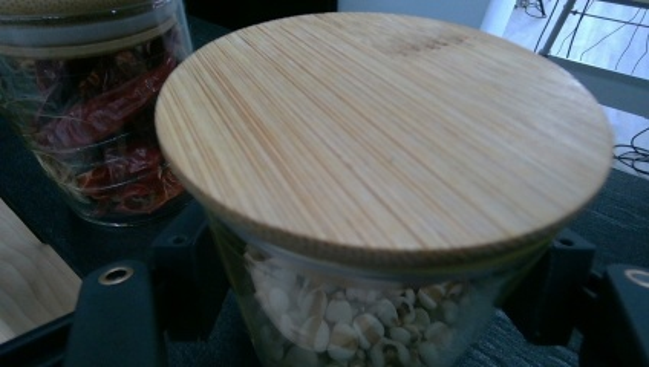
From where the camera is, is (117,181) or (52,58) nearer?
(52,58)

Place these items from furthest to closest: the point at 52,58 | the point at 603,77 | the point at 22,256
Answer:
the point at 603,77
the point at 22,256
the point at 52,58

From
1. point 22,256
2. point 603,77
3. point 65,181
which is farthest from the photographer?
point 603,77

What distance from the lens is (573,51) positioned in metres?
1.65

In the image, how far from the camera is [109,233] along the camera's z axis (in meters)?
0.13

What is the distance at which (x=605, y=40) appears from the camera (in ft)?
5.29

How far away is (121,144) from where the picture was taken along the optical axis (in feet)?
0.36

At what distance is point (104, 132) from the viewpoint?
0.10 meters

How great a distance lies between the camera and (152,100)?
0.11 m

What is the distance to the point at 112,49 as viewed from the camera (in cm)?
9.1

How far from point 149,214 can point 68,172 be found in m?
0.03

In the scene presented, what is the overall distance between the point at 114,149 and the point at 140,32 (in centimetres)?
3.9

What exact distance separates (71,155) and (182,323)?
0.07 m

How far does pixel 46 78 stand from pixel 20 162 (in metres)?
0.09

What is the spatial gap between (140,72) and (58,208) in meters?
0.07

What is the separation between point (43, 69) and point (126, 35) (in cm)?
2.3

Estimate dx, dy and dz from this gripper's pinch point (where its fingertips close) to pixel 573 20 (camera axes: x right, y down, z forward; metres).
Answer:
(1.212, -0.814, 1.499)

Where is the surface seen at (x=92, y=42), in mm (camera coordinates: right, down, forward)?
(-61, -38, 87)

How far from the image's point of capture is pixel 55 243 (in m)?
0.12

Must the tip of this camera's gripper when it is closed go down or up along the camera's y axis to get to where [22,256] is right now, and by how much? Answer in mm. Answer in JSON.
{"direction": "down", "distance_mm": 65}

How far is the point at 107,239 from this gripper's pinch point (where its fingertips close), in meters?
0.09

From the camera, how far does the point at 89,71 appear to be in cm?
9.2

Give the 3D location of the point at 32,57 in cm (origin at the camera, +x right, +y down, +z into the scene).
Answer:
(-7.5, -3.3, 8.5)

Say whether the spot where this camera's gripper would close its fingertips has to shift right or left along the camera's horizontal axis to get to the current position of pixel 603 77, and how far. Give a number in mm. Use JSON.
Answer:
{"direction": "right", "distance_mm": 1112}

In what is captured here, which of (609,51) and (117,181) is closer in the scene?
(117,181)

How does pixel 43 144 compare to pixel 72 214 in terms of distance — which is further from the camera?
pixel 72 214

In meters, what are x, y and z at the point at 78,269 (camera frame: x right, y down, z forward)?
(-0.083, 0.029, 0.112)
